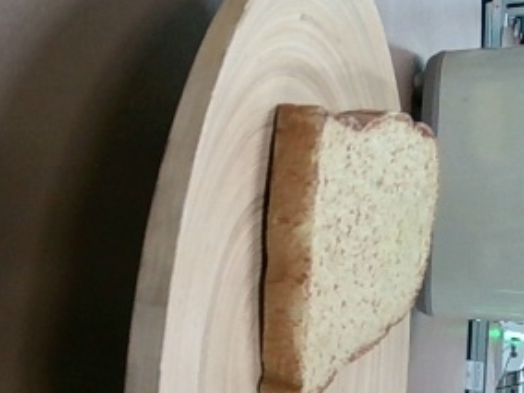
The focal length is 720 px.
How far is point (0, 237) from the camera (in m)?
0.16
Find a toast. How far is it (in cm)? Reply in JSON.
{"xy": [338, 251], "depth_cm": 28.3}
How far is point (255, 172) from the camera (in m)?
0.25
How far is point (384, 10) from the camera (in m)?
0.52
